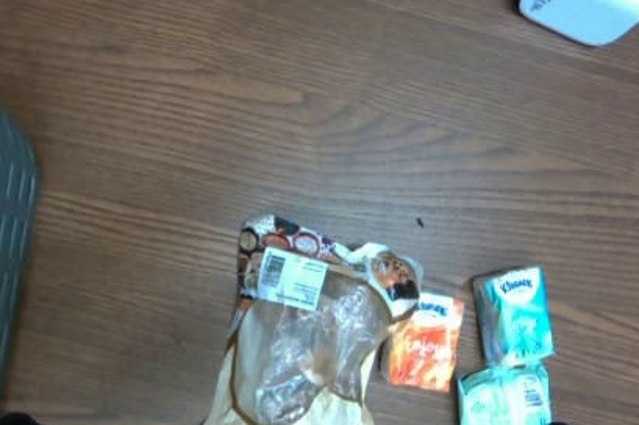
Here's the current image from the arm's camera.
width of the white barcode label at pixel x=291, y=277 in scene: 4.9 cm
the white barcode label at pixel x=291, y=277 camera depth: 37.8 cm
